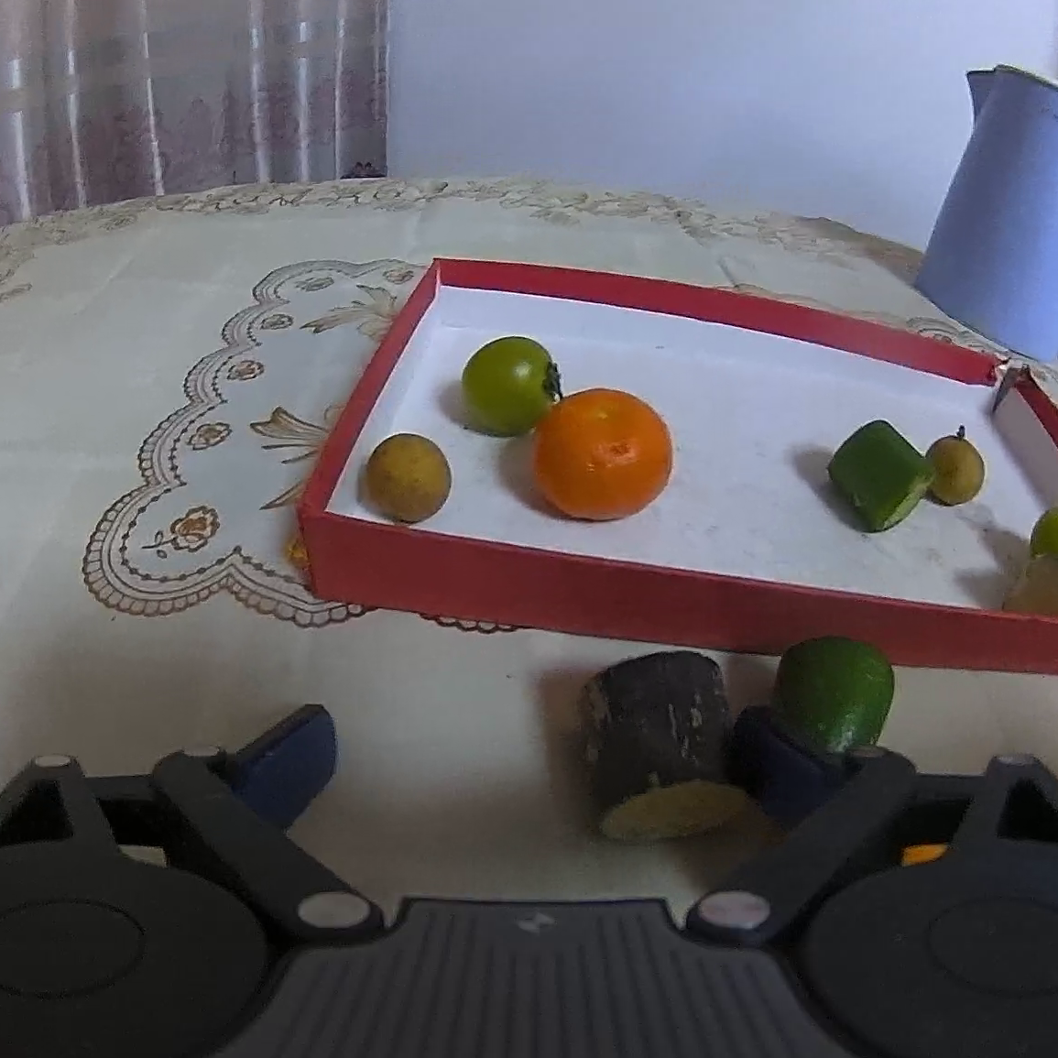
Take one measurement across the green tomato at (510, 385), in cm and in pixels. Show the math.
Physical span ≈ 3.5 cm
Opposite edges: (468, 410), (552, 361)
Span in the image = √((552 - 468)² + (410 - 361)²) = 97 px
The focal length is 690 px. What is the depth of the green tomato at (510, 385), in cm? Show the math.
Depth = focal length × physical span / span in the image = 690 × 3.5 / 97 = 24.9 cm
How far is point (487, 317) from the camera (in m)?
0.31
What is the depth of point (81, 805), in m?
0.07
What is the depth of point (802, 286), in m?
0.43
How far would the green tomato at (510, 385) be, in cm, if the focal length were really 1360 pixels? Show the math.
Depth = focal length × physical span / span in the image = 1360 × 3.5 / 97 = 49.1 cm
